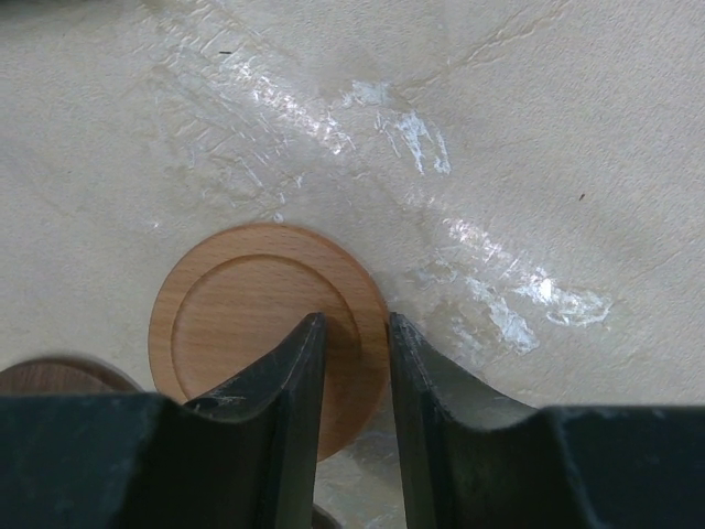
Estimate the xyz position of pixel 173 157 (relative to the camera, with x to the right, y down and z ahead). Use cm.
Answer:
(-7.0, -4.2, 16.0)

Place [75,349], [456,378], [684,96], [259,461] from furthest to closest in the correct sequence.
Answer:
1. [75,349]
2. [684,96]
3. [456,378]
4. [259,461]

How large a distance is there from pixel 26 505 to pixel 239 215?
136 mm

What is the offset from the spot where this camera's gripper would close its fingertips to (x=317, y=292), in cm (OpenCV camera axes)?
(-1.4, -1.0, 0.2)

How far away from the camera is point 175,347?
0.517 ft

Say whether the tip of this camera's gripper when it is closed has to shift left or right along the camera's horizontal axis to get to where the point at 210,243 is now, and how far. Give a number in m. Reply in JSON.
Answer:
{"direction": "left", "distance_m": 0.052}

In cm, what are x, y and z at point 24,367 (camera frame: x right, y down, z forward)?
(-13.1, 3.8, 16.7)

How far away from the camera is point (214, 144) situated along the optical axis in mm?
158

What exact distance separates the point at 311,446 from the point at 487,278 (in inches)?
3.35

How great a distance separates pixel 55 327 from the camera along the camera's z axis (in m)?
0.169

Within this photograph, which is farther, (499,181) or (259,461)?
(499,181)

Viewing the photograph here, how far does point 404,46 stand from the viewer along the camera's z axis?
14.9 cm

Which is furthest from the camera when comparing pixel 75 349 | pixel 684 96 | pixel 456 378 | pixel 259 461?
pixel 75 349

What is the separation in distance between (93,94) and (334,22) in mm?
94

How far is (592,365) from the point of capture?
15.1 centimetres

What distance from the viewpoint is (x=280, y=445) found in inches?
2.60

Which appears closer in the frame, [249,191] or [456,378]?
[456,378]

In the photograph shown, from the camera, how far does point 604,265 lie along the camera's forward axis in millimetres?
148

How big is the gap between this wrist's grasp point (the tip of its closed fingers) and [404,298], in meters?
0.020

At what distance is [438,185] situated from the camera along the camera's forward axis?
0.151m

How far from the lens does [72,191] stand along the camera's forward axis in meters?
0.164

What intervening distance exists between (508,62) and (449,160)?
0.125ft

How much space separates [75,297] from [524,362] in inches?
6.76

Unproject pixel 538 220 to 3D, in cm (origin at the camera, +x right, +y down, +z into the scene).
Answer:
(6.1, -1.7, 14.9)

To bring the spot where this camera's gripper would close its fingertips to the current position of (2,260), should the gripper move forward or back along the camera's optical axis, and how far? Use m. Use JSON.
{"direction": "forward", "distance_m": 0.020}

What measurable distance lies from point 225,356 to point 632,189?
15.3 centimetres
